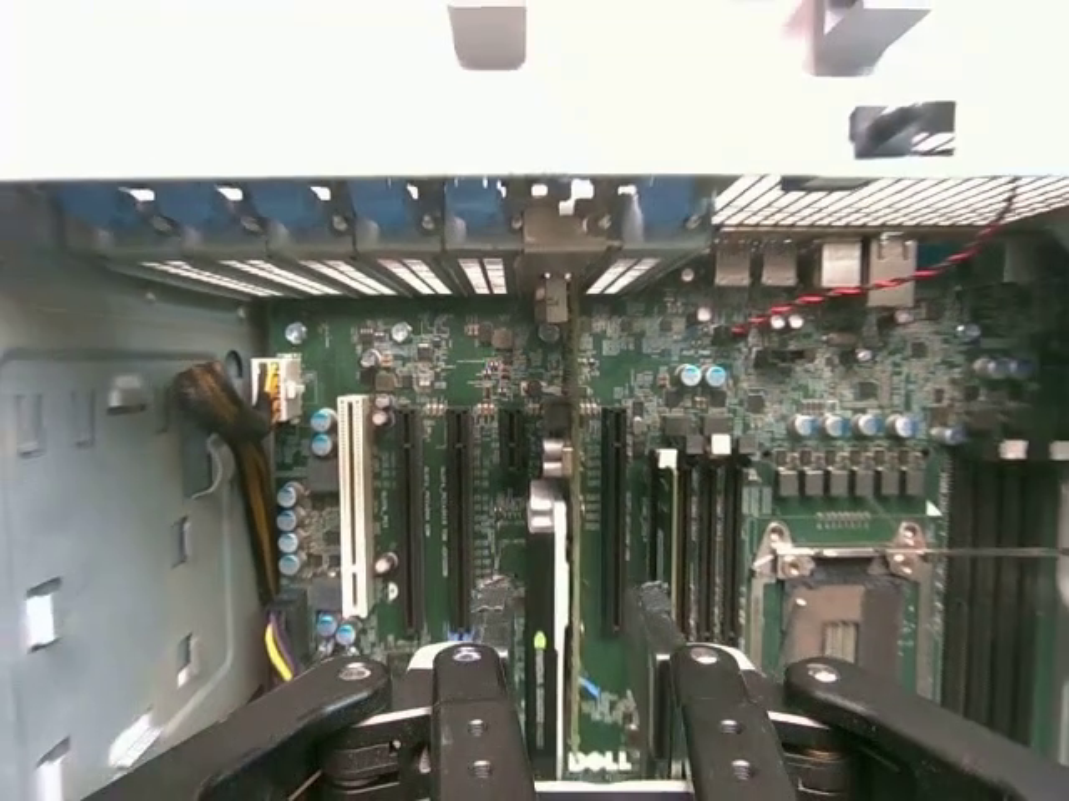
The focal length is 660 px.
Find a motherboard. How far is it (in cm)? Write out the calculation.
Location: (498, 463)
Edge pixels: (282, 561), (1040, 462)
Span in the image = √((1040 - 282)² + (561 - 462)²) = 764 px
Real span ≈ 30.8 cm
Distance from the camera = focal length · real span / span in the image = 660 · 30.8 / 764 = 26.6 cm
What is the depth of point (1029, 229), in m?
0.227
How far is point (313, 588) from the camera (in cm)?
26.3
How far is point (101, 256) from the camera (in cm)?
15.3
